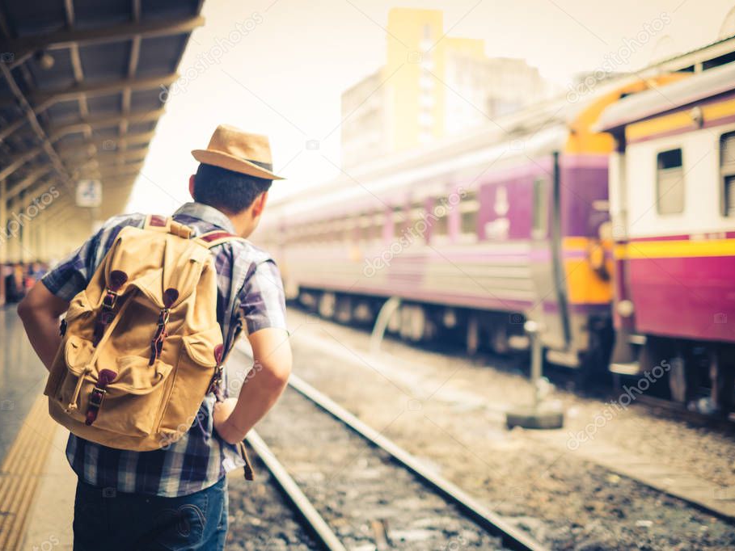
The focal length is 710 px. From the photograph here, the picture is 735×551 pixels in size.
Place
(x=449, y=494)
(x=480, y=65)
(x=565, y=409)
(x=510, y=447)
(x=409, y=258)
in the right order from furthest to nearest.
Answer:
(x=480, y=65)
(x=409, y=258)
(x=565, y=409)
(x=510, y=447)
(x=449, y=494)

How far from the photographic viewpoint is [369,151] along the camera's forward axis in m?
68.0

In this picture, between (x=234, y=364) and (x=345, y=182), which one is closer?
(x=234, y=364)

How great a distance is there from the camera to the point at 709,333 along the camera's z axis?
5586 millimetres

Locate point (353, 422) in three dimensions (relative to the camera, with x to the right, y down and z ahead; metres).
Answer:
(-0.12, 1.30, 6.29)

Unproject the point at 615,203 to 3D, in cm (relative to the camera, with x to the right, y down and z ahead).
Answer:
(249, -72, 708)

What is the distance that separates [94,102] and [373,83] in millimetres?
56134

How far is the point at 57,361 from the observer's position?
58.2 inches

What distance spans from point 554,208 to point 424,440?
335 cm

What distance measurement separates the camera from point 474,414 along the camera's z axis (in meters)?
6.85

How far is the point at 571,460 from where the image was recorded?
531 cm

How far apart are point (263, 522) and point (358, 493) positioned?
0.76m

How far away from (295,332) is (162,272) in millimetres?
13172

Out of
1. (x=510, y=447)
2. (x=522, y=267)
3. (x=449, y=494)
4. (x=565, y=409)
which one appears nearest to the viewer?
(x=449, y=494)

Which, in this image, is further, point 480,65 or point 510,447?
point 480,65

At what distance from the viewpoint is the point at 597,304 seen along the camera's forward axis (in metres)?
7.60

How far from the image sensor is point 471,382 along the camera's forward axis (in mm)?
8673

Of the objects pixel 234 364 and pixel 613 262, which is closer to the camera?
pixel 613 262

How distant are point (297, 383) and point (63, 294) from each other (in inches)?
268

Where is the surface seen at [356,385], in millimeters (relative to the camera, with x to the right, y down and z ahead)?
(-126, 1323, 8485)

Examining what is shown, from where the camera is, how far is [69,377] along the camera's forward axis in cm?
143

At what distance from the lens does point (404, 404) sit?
738cm

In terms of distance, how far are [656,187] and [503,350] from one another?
375cm
